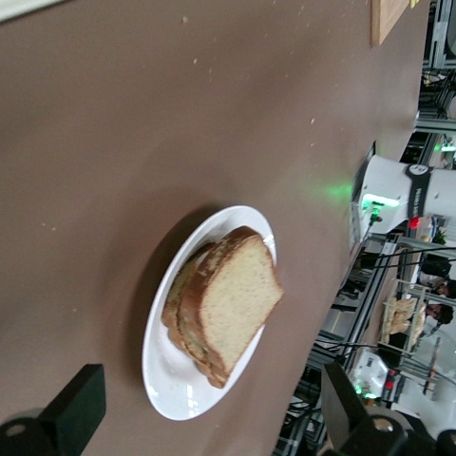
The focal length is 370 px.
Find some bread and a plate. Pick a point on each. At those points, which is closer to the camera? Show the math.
Bread: at (229, 294), depth ~ 33.4 cm
Plate: at (180, 393), depth ~ 37.0 cm
Compare the depths: 33.4 < 37.0
Closer: bread
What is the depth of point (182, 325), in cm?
32.0
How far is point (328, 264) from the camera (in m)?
0.80
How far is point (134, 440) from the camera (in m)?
0.35
